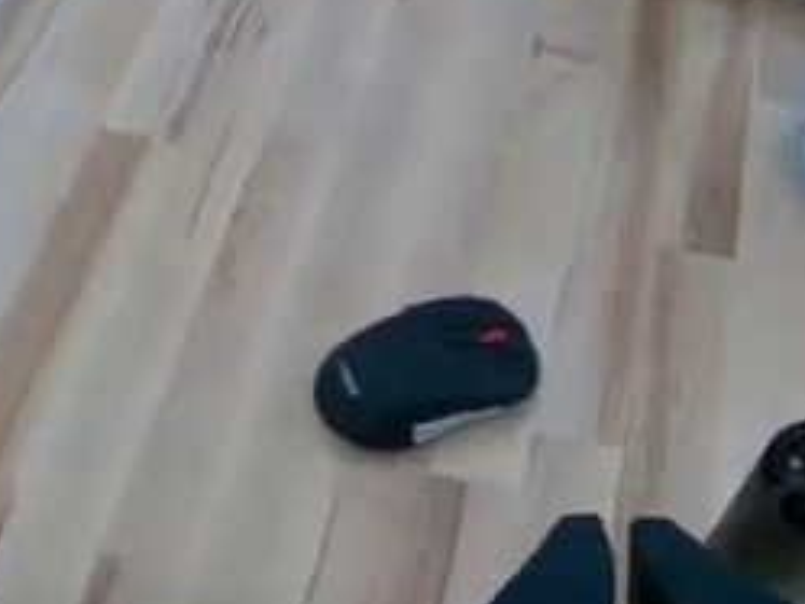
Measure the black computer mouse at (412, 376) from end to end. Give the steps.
Actual span ≈ 10.5 cm
Edge pixels: (322, 413), (526, 331)
Span in pixels = √((526 - 322)² + (413 - 331)²) = 220 px
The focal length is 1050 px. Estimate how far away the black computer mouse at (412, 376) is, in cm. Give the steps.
Depth = focal length × actual span / span in pixels = 1050 × 10.5 / 220 = 50.1 cm
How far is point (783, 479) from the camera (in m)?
0.285
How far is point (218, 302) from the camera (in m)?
0.541
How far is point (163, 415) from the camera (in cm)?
50.5
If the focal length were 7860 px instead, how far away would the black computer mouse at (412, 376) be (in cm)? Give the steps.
Depth = focal length × actual span / span in pixels = 7860 × 10.5 / 220 = 375.1 cm
